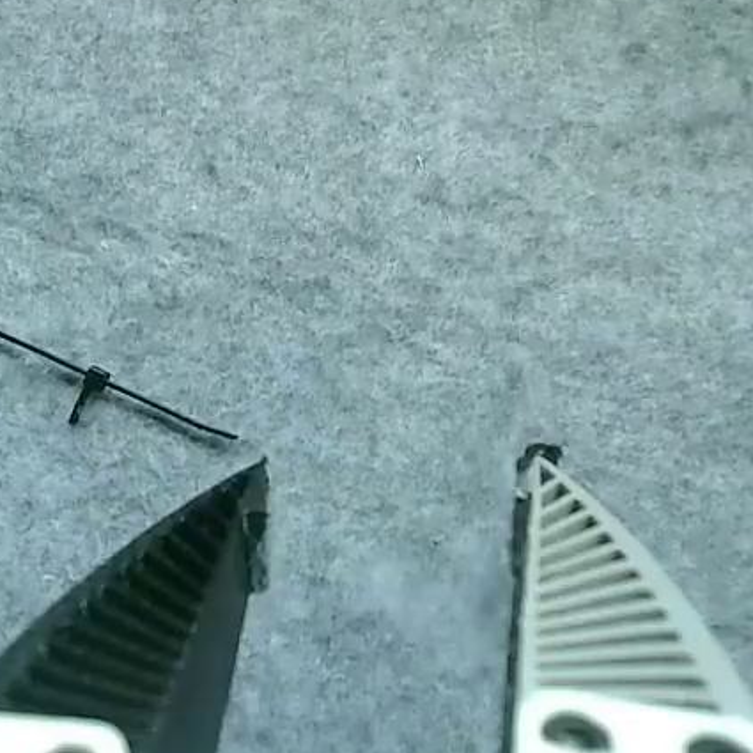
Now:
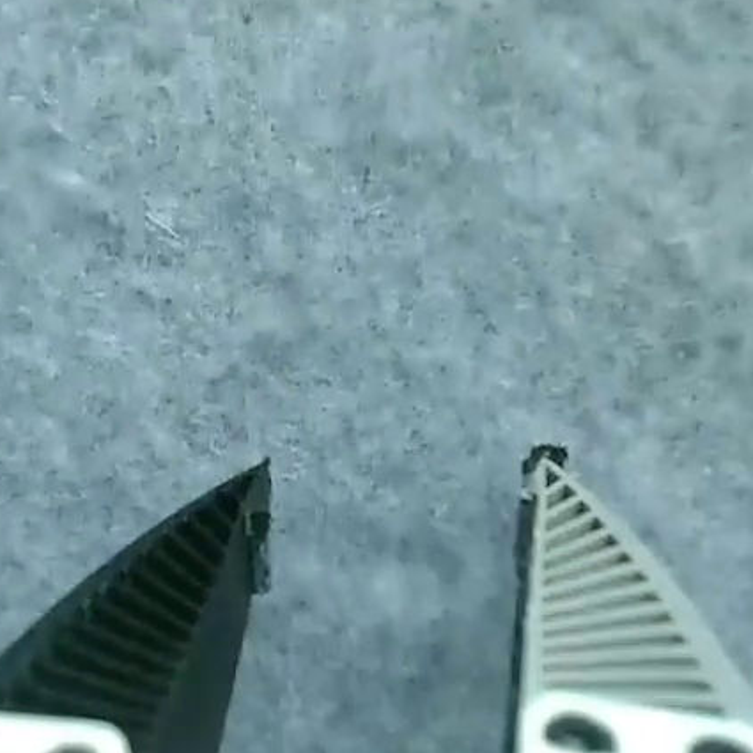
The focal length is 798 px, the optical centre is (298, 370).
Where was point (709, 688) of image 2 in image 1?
on the gripper
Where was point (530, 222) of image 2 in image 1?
[459, 686]
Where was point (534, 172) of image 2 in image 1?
[460, 643]
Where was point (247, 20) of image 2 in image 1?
hidden
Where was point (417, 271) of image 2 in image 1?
[368, 728]
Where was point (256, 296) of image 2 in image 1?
[236, 748]
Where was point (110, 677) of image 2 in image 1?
on the gripper
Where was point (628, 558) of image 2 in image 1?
on the gripper
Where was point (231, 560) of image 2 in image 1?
on the gripper
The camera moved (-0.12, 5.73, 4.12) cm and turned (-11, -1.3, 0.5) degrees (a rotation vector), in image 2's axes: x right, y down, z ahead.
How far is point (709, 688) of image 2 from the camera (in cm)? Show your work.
In image 1: it moves with the camera, so can't triangulate
Depth by eye ≈ 8.2 cm
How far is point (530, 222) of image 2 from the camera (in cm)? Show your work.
In image 1: (459, 686)
Lens distortion: small
Without the rotation = (459, 686) rotated by (11, 1.3, -0.5) degrees = (471, 519)
Shift in y = 519 - 222 = 297 px
Pixels from centre = 519 - 370 = 149 px
Depth = (focal length · move down - pixels from centre · move ahead) / shift = (798 · 5.73 - 149 · 4.12) / 297 = (4572.54 - 613.88) / 297 = 3958.66 / 297 = 13.3 cm
